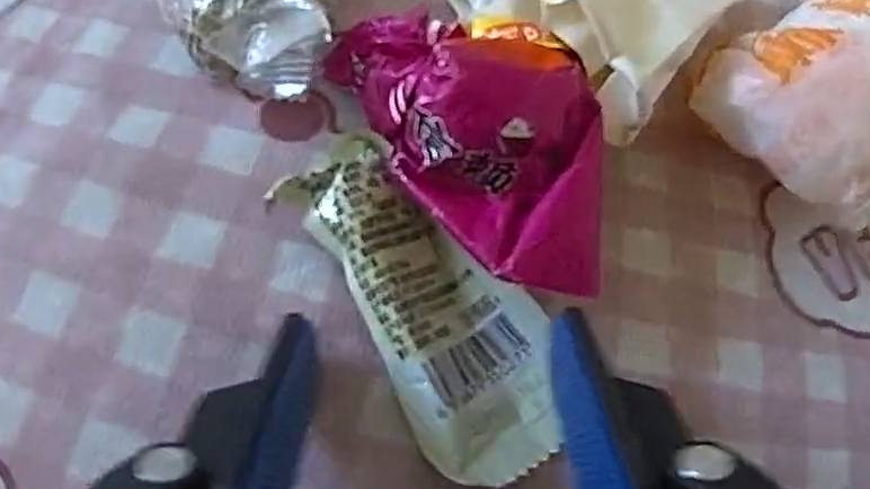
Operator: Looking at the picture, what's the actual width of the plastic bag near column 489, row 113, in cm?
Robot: 4.1 centimeters
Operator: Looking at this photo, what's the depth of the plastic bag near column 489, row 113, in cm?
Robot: 12.6 centimeters
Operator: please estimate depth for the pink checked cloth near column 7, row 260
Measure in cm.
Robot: 12.7 centimeters
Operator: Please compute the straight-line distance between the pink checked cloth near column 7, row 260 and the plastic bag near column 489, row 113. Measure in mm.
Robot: 105 millimeters
